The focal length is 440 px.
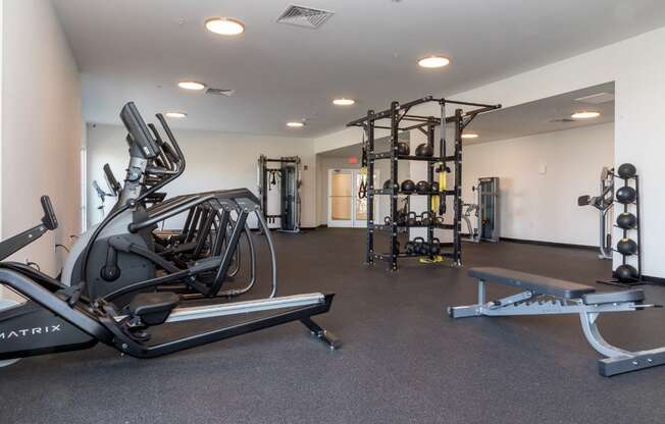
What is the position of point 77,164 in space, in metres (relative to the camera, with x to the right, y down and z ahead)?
(-3.09, -0.57, 5.30)

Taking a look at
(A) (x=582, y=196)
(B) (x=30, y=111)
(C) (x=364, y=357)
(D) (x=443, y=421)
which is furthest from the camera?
(A) (x=582, y=196)

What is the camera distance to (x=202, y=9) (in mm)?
3771

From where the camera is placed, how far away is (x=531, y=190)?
8.55m

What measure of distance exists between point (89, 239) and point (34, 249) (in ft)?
1.36

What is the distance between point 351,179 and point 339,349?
10581 mm

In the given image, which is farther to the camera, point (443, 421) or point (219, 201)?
point (219, 201)

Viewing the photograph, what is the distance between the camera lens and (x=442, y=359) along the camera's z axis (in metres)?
2.31

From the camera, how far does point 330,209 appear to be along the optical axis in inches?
504

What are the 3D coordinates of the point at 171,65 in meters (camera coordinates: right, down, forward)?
(-1.96, -1.79, 5.35)

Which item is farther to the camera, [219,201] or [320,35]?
[320,35]

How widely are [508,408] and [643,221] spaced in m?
3.61

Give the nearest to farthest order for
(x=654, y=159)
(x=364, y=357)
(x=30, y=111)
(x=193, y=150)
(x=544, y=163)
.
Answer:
(x=364, y=357) → (x=30, y=111) → (x=654, y=159) → (x=544, y=163) → (x=193, y=150)

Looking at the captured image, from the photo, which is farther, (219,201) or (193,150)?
(193,150)

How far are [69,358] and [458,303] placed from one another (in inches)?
107

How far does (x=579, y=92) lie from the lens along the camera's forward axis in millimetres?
5004

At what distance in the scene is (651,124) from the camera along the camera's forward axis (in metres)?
4.27

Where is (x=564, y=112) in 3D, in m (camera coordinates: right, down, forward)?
(3.33, -1.43, 6.28)

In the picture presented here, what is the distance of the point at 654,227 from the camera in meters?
4.27

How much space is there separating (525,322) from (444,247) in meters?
4.49

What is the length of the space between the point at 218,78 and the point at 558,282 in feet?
16.3

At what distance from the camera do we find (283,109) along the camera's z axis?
789 cm

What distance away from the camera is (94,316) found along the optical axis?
6.38ft
